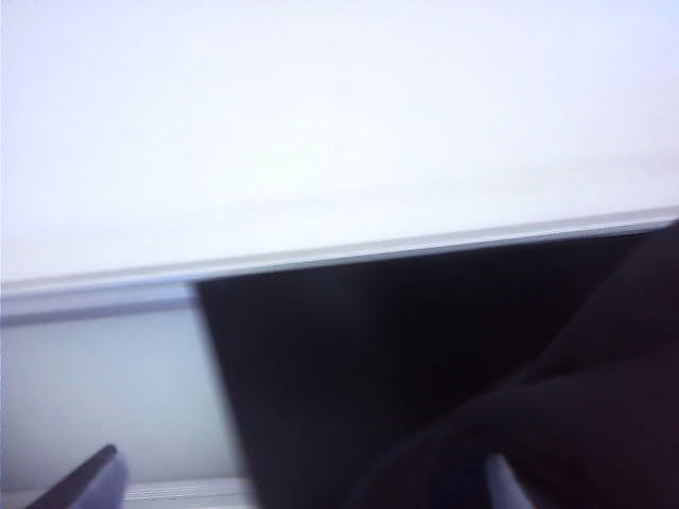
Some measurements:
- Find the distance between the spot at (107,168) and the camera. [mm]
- Around 573 mm
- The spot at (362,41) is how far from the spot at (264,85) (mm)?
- Around 123 mm
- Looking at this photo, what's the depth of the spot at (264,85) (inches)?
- Around 22.0 in
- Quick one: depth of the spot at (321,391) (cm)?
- Around 49.8 cm
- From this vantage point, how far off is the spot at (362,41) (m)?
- Around 0.553 m
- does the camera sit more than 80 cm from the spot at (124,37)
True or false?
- False
